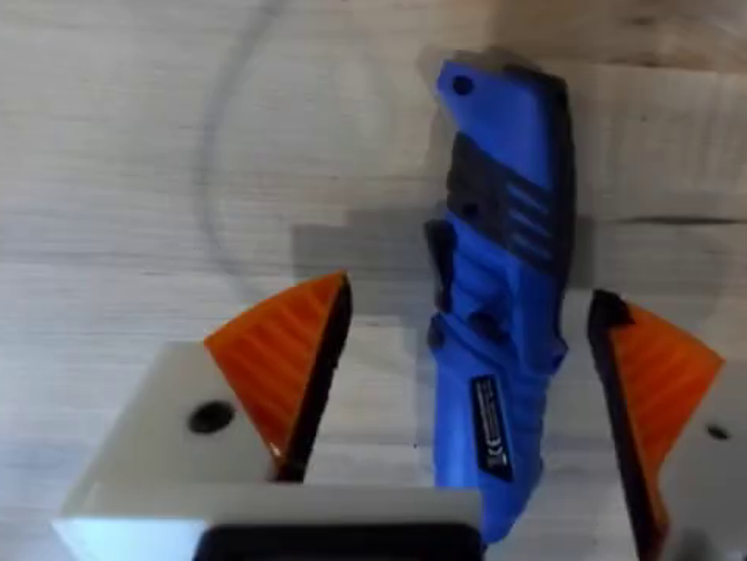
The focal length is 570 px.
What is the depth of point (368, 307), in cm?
24.7
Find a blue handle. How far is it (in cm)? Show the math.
Position in the image: (497, 326)
Edge pixels: (436, 300), (562, 300)
Size in the image = 562 - 436 = 126 px
Real size ≈ 4.7 cm
Depth = focal length * real size / size in the image = 570 * 4.7 / 126 = 21.3 cm
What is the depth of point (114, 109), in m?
0.211
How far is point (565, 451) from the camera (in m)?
0.282
